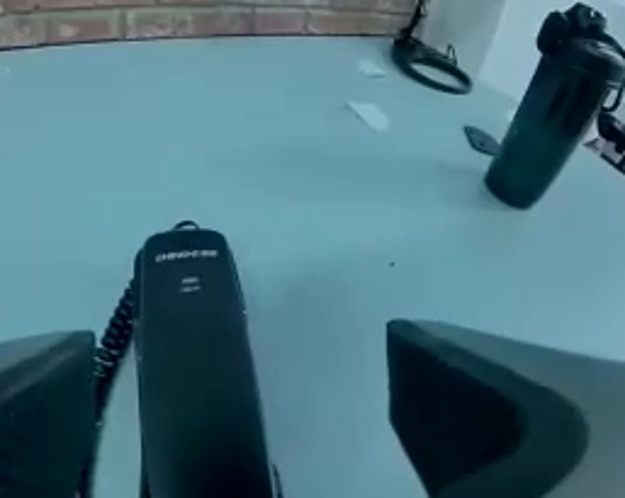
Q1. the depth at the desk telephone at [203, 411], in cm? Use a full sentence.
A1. The distance between the camera and the desk telephone at [203, 411] comes out to 15.2 cm.

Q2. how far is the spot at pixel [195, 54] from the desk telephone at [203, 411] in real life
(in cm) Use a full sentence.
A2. The estimated distance from the spot at pixel [195, 54] to the desk telephone at [203, 411] is 50.8 cm.

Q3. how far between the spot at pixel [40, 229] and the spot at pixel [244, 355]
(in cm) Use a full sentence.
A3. The spot at pixel [244, 355] lies at a distance from the spot at pixel [40, 229] of about 19.1 cm.

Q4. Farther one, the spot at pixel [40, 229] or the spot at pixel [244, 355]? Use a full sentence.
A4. Comparing the spot at pixel [40, 229] with the spot at pixel [244, 355], the object at greater depth is the spot at pixel [40, 229].

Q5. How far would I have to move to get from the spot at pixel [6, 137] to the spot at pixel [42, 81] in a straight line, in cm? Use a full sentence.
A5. The spot at pixel [6, 137] and the spot at pixel [42, 81] sit about 13.1 cm from each other.

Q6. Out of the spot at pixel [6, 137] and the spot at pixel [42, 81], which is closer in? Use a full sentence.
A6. In this photo, of the spot at pixel [6, 137] and the spot at pixel [42, 81], the one closer to the camera is the spot at pixel [6, 137].

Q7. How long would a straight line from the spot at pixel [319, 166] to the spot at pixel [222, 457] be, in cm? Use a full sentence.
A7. From the spot at pixel [319, 166] to the spot at pixel [222, 457] it is 28.4 cm.

